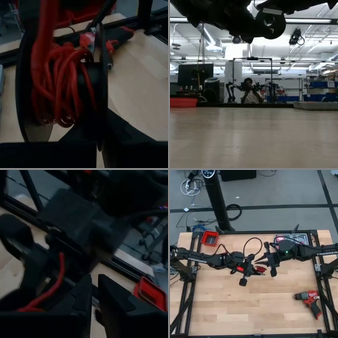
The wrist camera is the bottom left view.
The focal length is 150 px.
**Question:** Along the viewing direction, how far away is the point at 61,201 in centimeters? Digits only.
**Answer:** 12.1

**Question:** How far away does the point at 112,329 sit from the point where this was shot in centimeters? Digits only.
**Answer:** 7.5

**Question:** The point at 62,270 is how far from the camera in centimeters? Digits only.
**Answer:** 14.6

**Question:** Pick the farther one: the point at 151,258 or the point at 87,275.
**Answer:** point at 151,258

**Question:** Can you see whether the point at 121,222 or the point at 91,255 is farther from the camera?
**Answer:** point at 91,255

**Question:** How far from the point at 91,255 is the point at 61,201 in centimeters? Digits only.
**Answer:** 5.7

